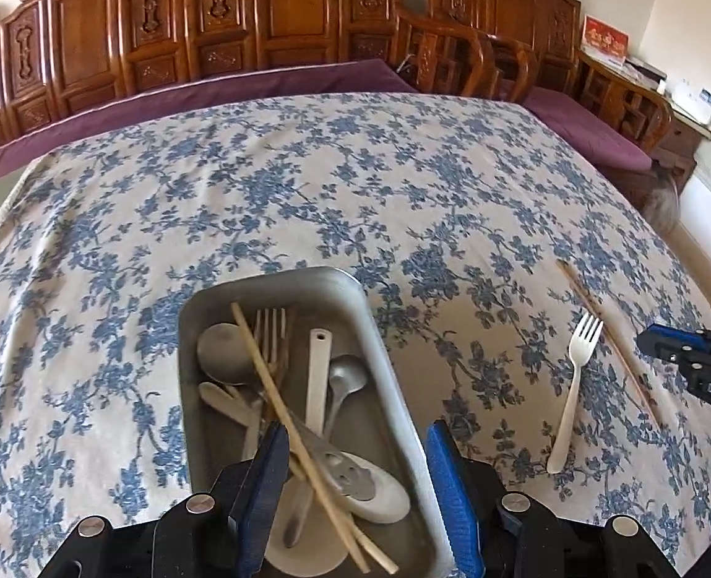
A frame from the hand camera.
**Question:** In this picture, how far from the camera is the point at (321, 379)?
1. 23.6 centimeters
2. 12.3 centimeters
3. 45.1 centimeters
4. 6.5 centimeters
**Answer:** 1

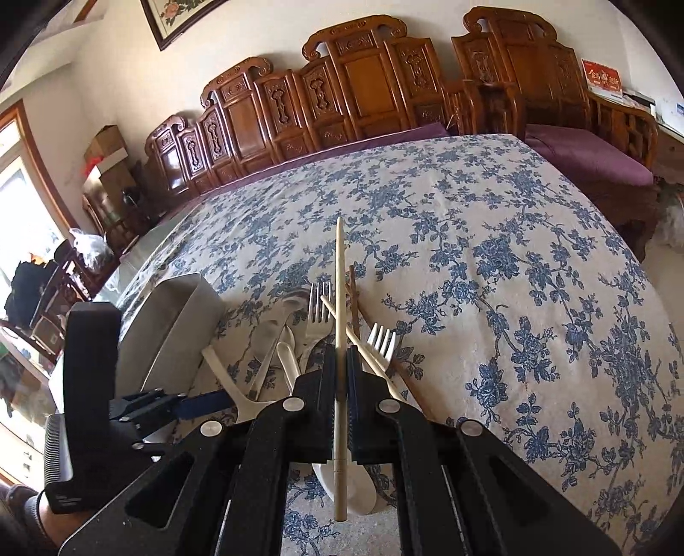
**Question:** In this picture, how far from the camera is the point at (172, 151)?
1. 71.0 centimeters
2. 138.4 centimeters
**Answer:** 2

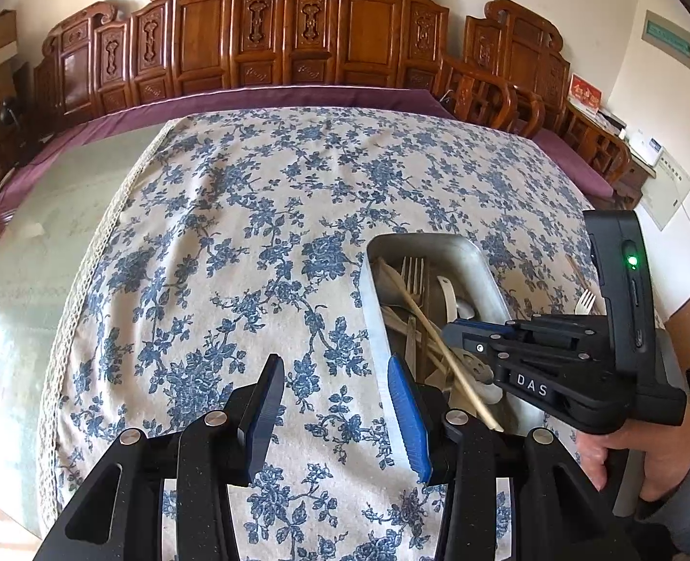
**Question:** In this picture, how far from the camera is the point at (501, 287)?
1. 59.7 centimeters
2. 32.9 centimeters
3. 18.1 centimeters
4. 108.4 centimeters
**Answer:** 2

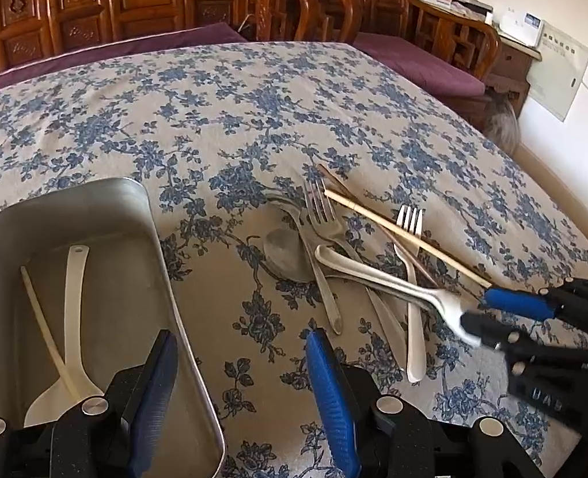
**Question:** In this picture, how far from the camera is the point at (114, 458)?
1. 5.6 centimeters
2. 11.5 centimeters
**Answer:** 1

